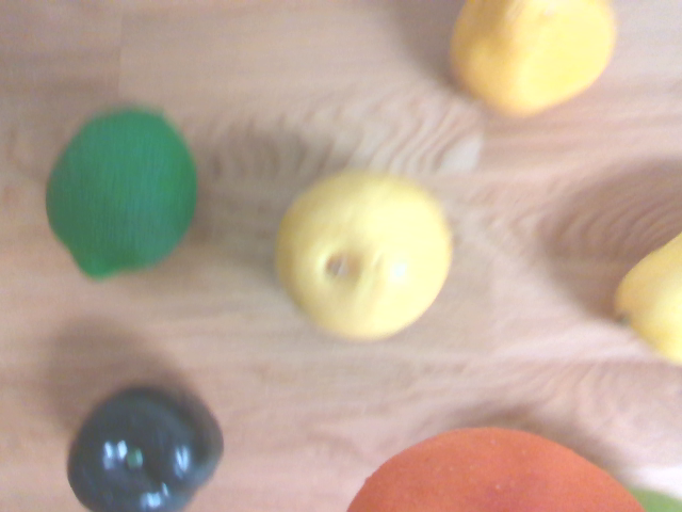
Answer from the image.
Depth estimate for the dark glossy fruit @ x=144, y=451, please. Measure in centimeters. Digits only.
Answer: 28.5
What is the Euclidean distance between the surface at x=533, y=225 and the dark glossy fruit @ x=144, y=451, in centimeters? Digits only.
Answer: 21.0
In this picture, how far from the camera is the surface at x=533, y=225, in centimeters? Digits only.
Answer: 32.1
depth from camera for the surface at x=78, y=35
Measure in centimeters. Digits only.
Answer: 34.6
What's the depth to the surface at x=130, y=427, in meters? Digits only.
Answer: 0.287
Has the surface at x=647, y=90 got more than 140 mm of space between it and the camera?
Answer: yes
